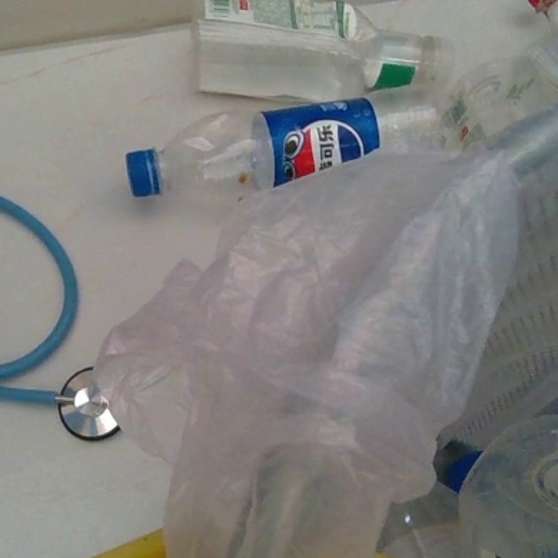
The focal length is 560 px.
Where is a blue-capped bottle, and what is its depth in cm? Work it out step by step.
Pixel: (229, 153)
Opposite edges: (127, 169), (440, 126)
Span in pixels = sqrt((440 - 127)^2 + (169 - 126)^2) = 316 px
Physical span: about 22.7 cm
Distance from the camera = focal length * physical span / span in pixels = 560 * 22.7 / 316 = 40.2 cm
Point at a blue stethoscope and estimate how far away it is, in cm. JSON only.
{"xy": [83, 408], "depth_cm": 34.8}
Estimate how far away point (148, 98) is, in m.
0.444
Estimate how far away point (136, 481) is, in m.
0.338
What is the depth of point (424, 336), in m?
0.084
